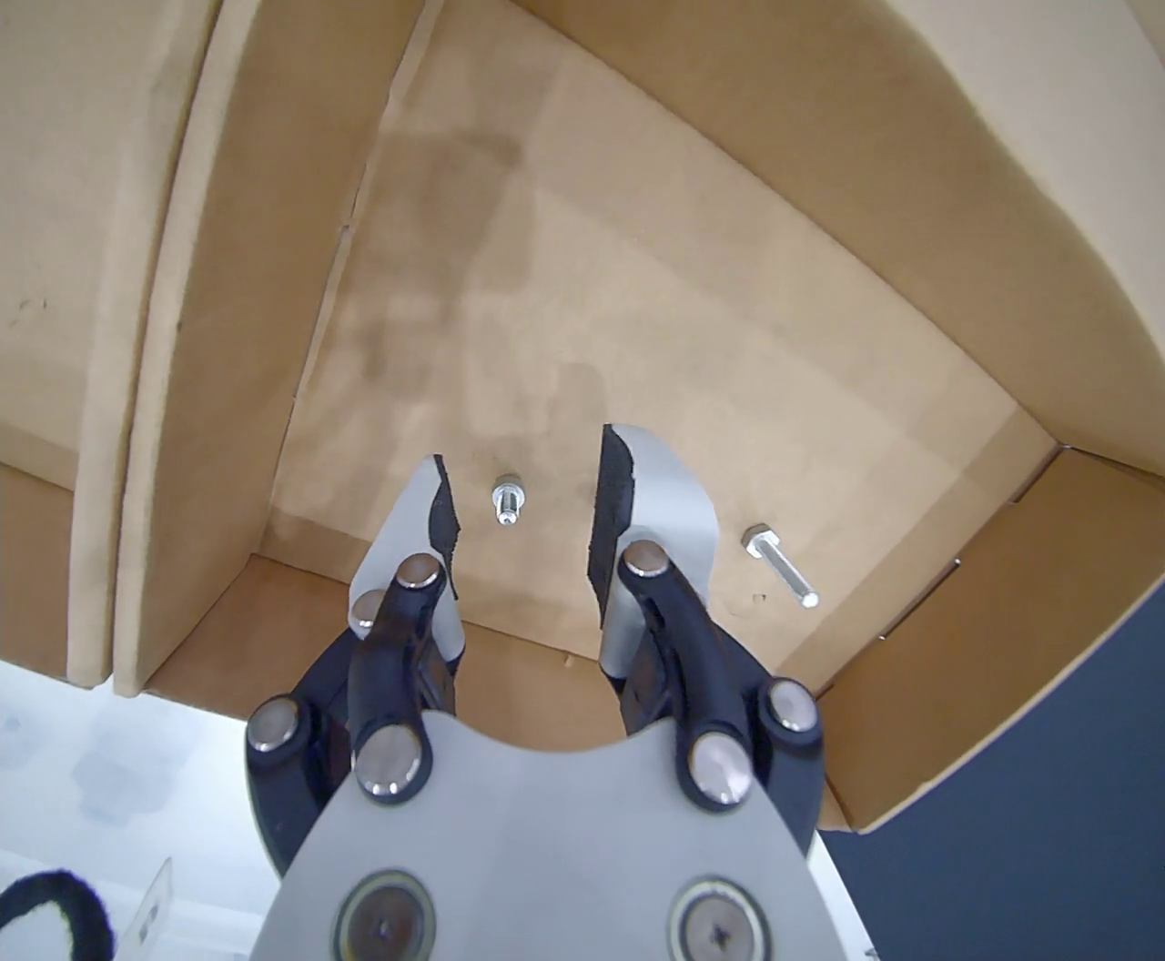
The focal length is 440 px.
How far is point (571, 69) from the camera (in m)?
0.116
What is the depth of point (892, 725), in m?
0.206
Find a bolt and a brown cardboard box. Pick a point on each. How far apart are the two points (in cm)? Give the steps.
Bolt: pixel (758, 539), depth: about 18.7 cm
Brown cardboard box: pixel (798, 241), depth: about 14.1 cm
Gap across the image: about 10.8 cm
Depth gap = 18.7 - 14.1 = 4.6 cm
Distance = sqrt(gap across the image^2 + depth gap^2) = sqrt(10.8^2 + 4.6^2) = 11.7 cm
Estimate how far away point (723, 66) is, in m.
0.096
